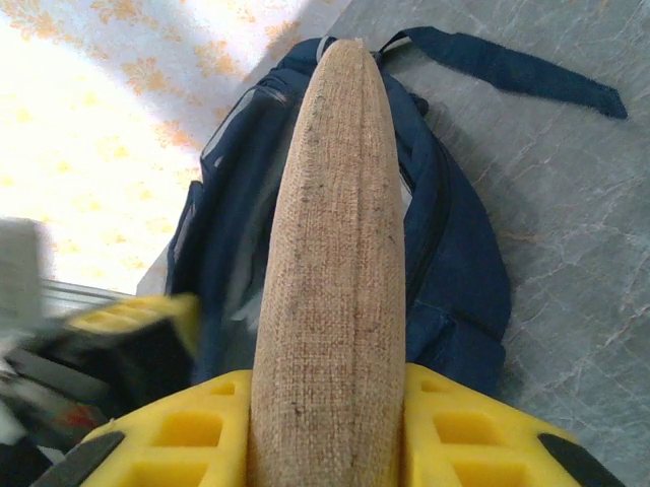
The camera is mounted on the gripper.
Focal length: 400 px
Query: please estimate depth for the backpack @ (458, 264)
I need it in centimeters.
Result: 22.1 cm
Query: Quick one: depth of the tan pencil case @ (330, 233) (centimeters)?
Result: 7.7 cm
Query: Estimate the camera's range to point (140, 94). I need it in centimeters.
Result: 53.4 cm
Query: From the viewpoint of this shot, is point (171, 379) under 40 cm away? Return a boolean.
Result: true
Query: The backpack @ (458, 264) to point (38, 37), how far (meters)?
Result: 0.534 m
